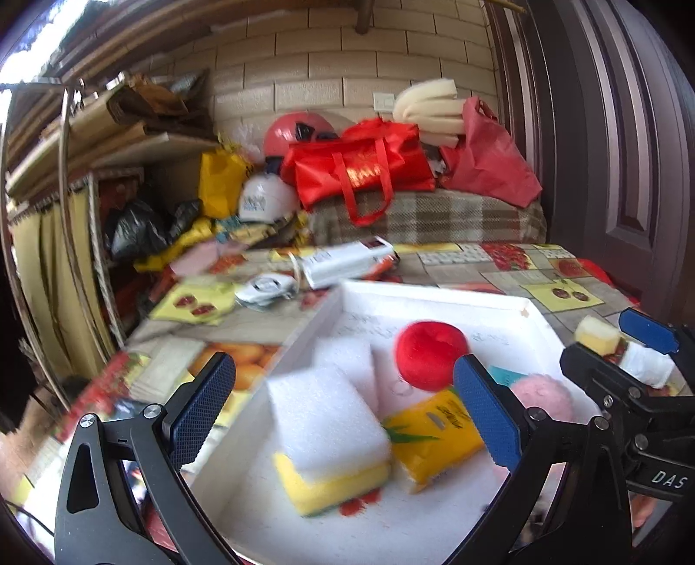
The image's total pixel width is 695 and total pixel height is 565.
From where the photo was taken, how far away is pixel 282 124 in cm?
73.5

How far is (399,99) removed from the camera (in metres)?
0.676

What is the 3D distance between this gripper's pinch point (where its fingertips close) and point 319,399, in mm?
40

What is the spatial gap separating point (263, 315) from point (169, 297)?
190mm

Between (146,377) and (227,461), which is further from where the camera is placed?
(146,377)

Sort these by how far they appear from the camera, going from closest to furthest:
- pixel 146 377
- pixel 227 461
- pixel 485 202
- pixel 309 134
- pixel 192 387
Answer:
pixel 192 387 → pixel 227 461 → pixel 146 377 → pixel 485 202 → pixel 309 134

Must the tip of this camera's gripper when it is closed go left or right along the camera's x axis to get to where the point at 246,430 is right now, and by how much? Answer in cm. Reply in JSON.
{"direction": "left", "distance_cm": 6.4}

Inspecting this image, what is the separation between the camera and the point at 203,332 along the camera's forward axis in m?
0.301

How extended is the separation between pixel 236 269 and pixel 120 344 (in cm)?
70.7

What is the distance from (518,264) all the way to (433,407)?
468 millimetres

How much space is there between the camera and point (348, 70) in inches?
32.25

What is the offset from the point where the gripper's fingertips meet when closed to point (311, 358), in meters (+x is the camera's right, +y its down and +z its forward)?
(-0.030, 0.035, 0.113)

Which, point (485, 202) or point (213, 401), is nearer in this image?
point (213, 401)

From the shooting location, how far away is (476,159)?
633 mm

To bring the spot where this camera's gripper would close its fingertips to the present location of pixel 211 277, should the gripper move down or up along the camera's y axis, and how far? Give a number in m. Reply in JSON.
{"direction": "up", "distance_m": 0.047}

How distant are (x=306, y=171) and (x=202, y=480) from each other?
2.292 ft

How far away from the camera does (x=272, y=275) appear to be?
1.441ft

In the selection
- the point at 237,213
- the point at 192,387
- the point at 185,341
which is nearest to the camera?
the point at 192,387

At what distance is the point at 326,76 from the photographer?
0.830 meters

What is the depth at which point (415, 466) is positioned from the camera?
0.121 metres

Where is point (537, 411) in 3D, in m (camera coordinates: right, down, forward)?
(0.063, 0.041, 0.062)

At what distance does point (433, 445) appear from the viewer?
0.132 meters

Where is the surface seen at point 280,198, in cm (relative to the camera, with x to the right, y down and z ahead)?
(-19.6, -26.8, 79.1)

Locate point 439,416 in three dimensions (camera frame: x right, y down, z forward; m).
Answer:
(0.062, 0.085, 0.151)

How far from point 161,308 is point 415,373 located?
37.8 centimetres

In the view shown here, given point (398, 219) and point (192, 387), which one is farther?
point (398, 219)

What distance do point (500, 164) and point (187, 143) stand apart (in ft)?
3.102
